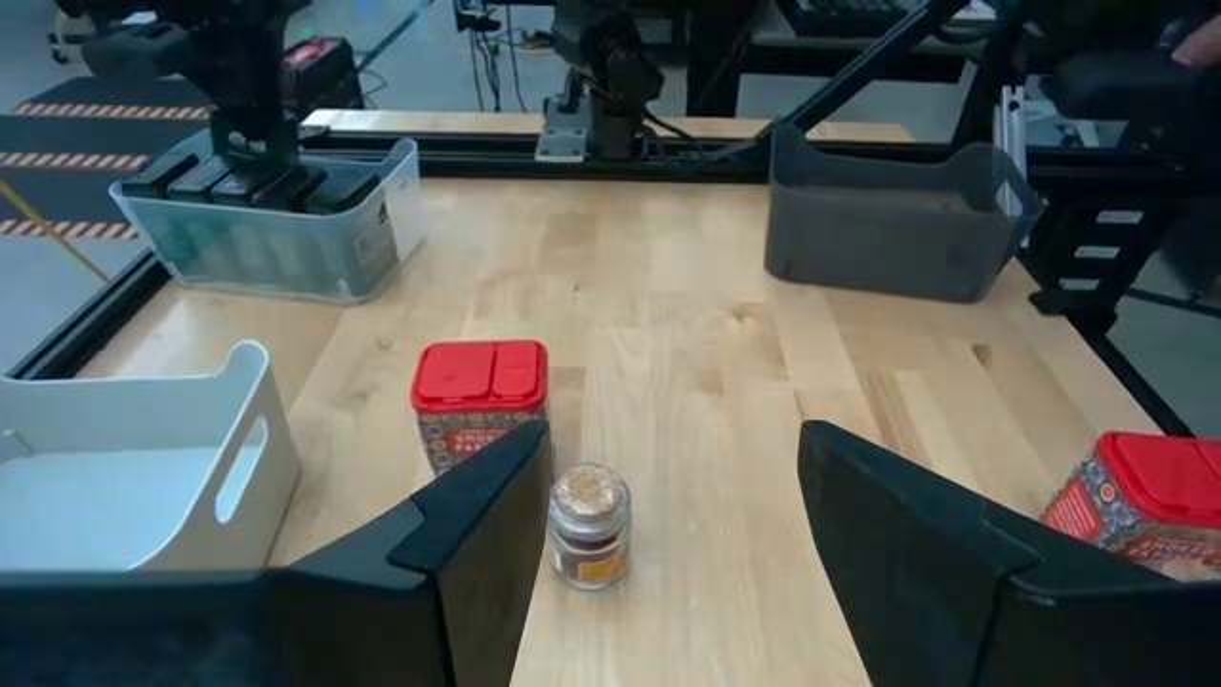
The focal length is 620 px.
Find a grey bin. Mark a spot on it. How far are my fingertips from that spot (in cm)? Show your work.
Where the fingertips would meet: pixel (672, 457), depth: about 11.0 cm
Grey bin: pixel (891, 228), depth: about 46.1 cm
Forward = object depth - fingertip depth = 46.1 - 11.0 = 35.1 cm
Right of the fingertips: about 19.7 cm
Down from the fingertips: about -11.0 cm
Straight-line distance = sqrt(forward^2 + right^2 + down^2) = sqrt(35.1^2 + 19.7^2 + (-11.0)^2) = 41.7 cm
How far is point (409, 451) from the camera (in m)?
0.37
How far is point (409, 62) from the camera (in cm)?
344.1
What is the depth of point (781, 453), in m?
0.37
